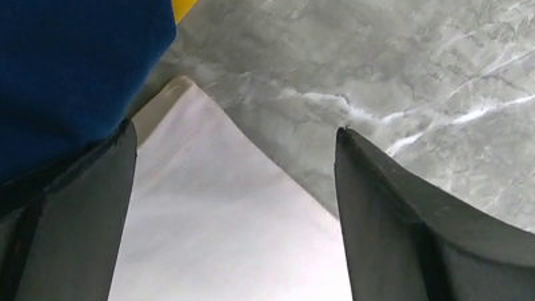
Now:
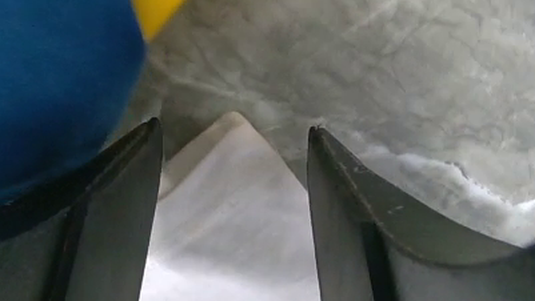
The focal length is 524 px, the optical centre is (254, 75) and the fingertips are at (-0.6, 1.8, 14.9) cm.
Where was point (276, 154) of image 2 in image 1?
[216, 105]
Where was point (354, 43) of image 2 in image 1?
[270, 12]
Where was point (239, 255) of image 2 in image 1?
[192, 187]
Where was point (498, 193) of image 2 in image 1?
[370, 113]
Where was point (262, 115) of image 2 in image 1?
[201, 75]
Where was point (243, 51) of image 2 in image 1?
[185, 25]
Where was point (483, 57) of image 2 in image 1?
[359, 16]
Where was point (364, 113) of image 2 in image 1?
[279, 66]
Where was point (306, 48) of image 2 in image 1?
[234, 19]
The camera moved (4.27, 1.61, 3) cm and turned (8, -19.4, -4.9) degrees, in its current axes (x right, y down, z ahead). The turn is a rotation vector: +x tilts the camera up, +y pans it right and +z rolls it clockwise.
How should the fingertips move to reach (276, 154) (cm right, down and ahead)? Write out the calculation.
Same point in image 1: (216, 105)
Lens distortion: small
Corrected for the turn = (216, 105) rotated by (-8, 19.4, 4.9) degrees = (392, 187)
Disparity in x = 392 - 276 = 116 px
Pixels from centre = 392 - 254 = 138 px
Depth = (focal length × move right - pixels from centre × move ahead) / disparity = (524 × 4.27 - 138 × 3) / 116 = (2237.48 - 414) / 116 = 1823.48 / 116 = 15.7 cm
Right of the camera = (x - centre x) × depth / focal length = (276 - 254) × 15.7 / 524 = 0.7 cm
Down from the camera = (y - centre y) × depth / focal length = (154 - 75) × 15.7 / 524 = 2.4 cm
Offset = (right, down, depth) - fingertips = (0.7, 2.4, 15.7) - (-0.6, 1.8, 14.9) = (1.3, 0.6, 0.8) cm
Between the fingers? maybe
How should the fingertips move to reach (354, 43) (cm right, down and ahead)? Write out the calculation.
Same point in image 1: (270, 12)
Lens distortion: small
Corrected for the turn = (270, 12) rotated by (-8, 19.4, 4.9) degrees = (459, 94)
Disparity in x = 459 - 354 = 105 px
Pixels from centre = 459 - 254 = 205 px
Depth = (focal length × move right - pixels from centre × move ahead) / disparity = (524 × 4.27 - 205 × 3) / 105 = (2237.48 - 615) / 105 = 1622.48 / 105 = 15.5 cm
Right of the camera = (x - centre x) × depth / focal length = (354 - 254) × 15.5 / 524 = 3.0 cm
Down from the camera = (y - centre y) × depth / focal length = (43 - 75) × 15.5 / 524 = -0.9 cm
Offset = (right, down, depth) - fingertips = (3.0, -0.9, 15.5) - (-0.6, 1.8, 14.9) = (3.6, -2.7, 0.6) cm
Between the fingers? no
